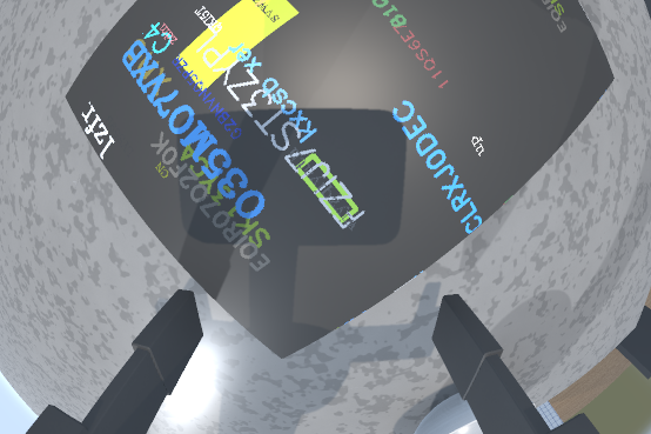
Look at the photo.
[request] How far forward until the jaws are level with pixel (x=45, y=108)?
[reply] 1.3 cm
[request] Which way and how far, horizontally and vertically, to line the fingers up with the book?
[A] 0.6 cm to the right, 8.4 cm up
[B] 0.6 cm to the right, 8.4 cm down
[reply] A
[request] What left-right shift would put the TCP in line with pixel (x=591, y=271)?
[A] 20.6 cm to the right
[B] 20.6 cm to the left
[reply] A
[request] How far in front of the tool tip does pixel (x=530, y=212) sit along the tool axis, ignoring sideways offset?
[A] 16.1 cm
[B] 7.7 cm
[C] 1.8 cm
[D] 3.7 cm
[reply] C
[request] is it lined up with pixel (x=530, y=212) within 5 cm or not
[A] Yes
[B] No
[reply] B
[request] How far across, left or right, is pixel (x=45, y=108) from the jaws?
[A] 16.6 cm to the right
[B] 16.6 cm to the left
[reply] B
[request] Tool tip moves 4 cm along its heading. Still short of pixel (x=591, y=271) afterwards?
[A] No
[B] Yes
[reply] A
